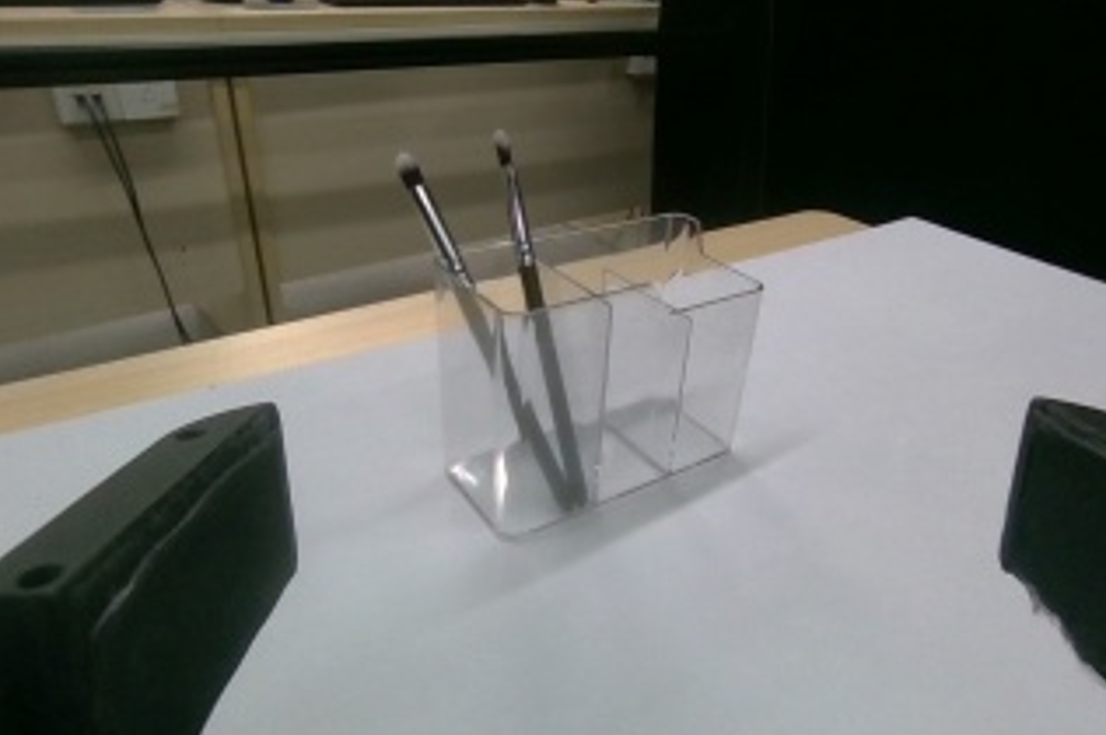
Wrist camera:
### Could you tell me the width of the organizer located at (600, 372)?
For the organizer located at (600, 372), the width is 0.134 m.

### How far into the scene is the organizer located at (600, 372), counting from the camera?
The z-distance from the camera to the organizer located at (600, 372) is 0.285 m.

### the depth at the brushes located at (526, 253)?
The distance from the camera to the brushes located at (526, 253) is 0.305 m.

